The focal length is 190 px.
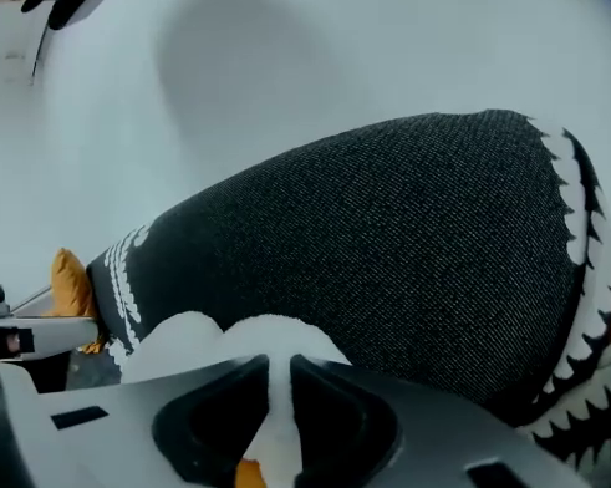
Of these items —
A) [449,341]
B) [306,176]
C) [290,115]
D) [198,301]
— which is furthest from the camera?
[290,115]

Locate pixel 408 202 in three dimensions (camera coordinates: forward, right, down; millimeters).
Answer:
(117, 67, -27)

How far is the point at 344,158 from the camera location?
0.13 meters

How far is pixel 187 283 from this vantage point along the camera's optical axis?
186mm

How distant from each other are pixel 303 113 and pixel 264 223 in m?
0.52

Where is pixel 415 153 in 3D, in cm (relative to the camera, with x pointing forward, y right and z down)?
(11.5, 7.3, -6.1)

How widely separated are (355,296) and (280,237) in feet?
0.24

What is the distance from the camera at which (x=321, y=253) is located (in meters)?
0.14

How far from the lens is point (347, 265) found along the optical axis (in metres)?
0.13

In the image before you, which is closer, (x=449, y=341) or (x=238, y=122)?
(x=449, y=341)

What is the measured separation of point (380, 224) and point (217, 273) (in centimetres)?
15.1

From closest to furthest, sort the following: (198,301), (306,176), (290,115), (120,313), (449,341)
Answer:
(449,341)
(306,176)
(198,301)
(120,313)
(290,115)

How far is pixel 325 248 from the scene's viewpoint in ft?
0.45

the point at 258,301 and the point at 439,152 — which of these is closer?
the point at 439,152

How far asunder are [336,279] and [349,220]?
4.2cm

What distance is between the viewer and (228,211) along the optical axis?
0.17 meters

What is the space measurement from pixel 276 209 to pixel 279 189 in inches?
0.66

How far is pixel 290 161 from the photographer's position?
6.10 inches

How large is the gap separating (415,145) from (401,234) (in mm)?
62

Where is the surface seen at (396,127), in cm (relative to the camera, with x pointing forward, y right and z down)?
(12.5, 6.7, -8.5)

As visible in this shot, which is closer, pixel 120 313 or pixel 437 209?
pixel 437 209

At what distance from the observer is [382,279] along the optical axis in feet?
0.40

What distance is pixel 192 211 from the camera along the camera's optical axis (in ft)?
0.62
